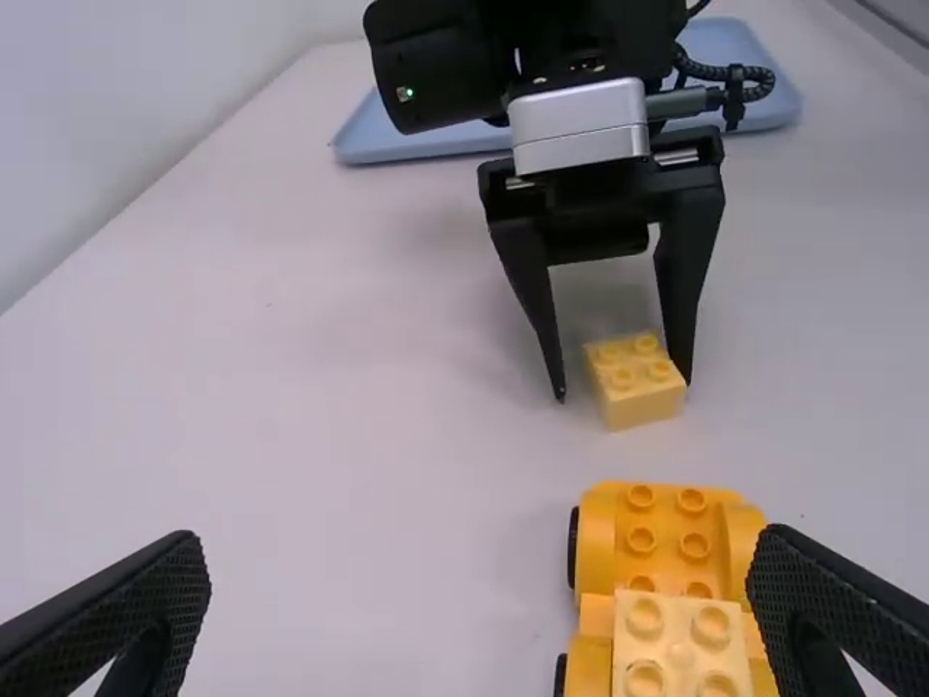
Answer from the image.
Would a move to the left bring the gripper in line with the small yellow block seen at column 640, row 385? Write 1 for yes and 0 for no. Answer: 0
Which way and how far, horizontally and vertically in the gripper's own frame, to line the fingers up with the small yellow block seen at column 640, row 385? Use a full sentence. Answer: To line the gripper up with the small yellow block seen at column 640, row 385 in its own frame, it should move 0.066m to the right and 0.040m down.
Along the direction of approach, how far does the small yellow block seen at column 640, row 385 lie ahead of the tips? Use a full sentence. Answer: Along the tool axis, the small yellow block seen at column 640, row 385 sits beyond the tool tip by 0.131m.
